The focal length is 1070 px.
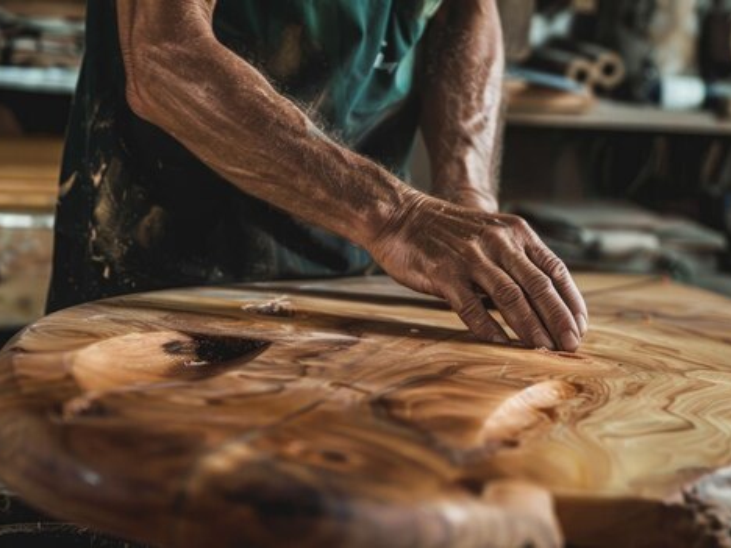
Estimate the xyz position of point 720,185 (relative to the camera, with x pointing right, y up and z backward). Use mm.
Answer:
(1564, 392, -4645)

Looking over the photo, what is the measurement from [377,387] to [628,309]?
0.67m

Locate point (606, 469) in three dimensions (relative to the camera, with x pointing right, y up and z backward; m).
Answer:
(0.19, -0.15, -0.82)

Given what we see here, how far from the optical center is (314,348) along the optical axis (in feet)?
3.67

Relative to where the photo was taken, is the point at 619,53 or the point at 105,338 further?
the point at 619,53

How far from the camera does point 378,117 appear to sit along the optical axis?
1.87 m

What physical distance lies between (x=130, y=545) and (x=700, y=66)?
3638 mm

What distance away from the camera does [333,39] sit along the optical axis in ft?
5.56

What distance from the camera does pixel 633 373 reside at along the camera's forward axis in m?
1.12

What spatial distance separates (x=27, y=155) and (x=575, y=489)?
8.50 ft

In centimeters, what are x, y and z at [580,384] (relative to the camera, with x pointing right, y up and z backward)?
(21, -11, -106)

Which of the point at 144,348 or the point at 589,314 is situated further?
the point at 589,314

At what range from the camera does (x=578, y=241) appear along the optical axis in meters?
3.66

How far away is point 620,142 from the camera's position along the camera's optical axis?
454 cm

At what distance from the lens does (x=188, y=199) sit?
1.72 meters

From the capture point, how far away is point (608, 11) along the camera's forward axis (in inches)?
167

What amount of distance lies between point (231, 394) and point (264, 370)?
98mm

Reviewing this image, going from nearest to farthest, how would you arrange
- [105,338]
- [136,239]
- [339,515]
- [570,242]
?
1. [339,515]
2. [105,338]
3. [136,239]
4. [570,242]

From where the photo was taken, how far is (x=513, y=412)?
0.94m

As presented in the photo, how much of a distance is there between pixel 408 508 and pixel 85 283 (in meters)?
1.18

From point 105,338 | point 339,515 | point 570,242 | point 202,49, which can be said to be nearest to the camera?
point 339,515

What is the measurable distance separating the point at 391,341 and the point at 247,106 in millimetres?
352

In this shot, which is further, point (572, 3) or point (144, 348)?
point (572, 3)
